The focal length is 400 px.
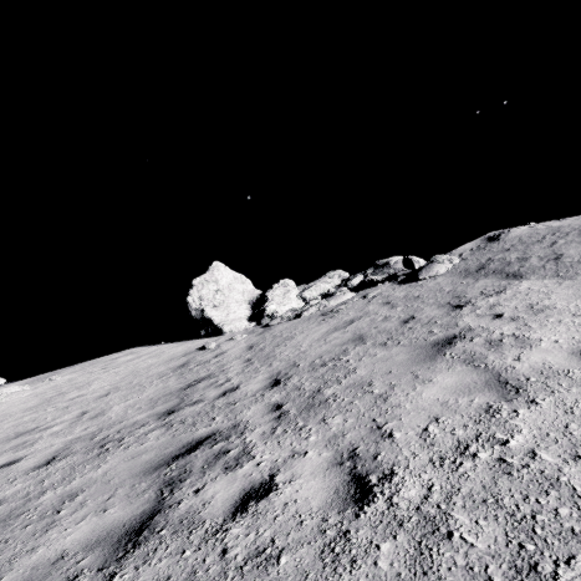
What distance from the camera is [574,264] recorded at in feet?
29.0

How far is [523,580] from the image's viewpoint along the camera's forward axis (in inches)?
86.8

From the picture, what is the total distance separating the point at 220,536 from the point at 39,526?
255 centimetres

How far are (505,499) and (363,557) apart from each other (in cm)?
108

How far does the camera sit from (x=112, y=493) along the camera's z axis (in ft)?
15.6

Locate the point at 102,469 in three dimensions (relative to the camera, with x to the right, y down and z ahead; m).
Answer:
(-2.69, 2.56, 5.63)

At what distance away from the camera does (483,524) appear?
8.84 ft

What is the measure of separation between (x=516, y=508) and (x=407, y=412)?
185 centimetres

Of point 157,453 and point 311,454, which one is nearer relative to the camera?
point 311,454

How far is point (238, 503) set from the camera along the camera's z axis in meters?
3.79

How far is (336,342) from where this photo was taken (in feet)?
29.9

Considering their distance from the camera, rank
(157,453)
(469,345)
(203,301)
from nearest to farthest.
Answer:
(157,453) < (469,345) < (203,301)

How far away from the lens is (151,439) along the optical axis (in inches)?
250

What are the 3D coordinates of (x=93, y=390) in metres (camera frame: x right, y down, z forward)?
(-5.84, 2.96, 11.63)

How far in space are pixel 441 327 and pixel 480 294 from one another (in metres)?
2.16

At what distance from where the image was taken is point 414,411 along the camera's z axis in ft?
15.0

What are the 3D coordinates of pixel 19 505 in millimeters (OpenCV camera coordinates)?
(-3599, 2856, 5191)

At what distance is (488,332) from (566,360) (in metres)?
1.63

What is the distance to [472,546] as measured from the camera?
2.53 meters

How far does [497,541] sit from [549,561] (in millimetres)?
292

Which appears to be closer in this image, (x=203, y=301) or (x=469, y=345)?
(x=469, y=345)

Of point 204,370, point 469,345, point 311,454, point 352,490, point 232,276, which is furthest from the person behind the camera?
point 232,276

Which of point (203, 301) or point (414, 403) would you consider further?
point (203, 301)
